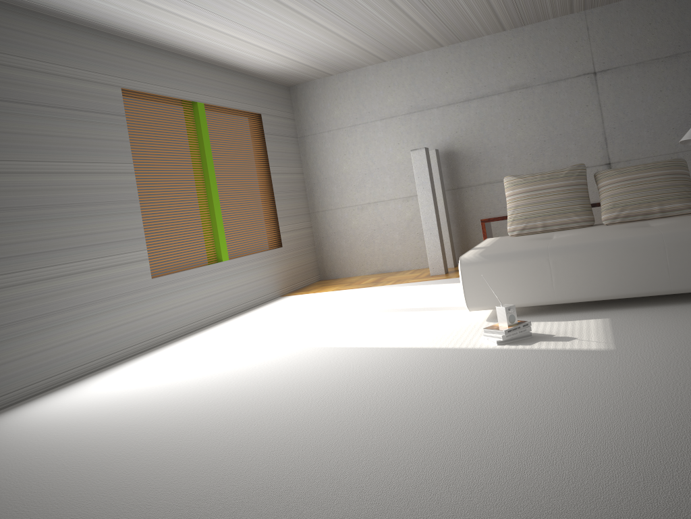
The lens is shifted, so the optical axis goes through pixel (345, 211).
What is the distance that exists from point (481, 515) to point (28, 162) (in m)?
4.42

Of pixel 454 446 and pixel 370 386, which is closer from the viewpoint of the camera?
pixel 454 446

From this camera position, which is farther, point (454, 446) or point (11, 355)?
point (11, 355)

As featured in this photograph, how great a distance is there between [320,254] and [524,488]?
7.59 meters

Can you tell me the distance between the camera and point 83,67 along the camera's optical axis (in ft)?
18.2

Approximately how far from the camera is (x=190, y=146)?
721cm

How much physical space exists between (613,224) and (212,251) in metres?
4.41

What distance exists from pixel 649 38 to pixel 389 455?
7138mm

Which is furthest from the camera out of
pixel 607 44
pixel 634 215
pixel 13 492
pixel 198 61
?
pixel 607 44

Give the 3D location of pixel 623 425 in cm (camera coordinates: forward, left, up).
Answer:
(238, -111, -85)

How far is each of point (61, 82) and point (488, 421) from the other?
4588 millimetres

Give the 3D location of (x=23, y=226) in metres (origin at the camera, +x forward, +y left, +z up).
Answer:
(4.70, 2.54, -0.12)

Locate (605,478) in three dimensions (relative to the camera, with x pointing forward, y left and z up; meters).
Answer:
(1.99, -0.87, -0.89)

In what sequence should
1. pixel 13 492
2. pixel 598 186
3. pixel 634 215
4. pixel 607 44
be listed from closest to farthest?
pixel 13 492 < pixel 634 215 < pixel 598 186 < pixel 607 44

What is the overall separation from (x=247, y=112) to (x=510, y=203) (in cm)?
432

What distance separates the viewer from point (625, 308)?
4334 millimetres

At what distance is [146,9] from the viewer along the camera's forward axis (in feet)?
18.0

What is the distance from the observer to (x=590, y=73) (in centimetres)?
791

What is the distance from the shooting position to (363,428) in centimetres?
280

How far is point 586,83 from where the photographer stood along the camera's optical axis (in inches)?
313

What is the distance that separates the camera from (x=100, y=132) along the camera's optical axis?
5.61 meters

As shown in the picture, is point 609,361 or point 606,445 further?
point 609,361

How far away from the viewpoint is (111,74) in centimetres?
586
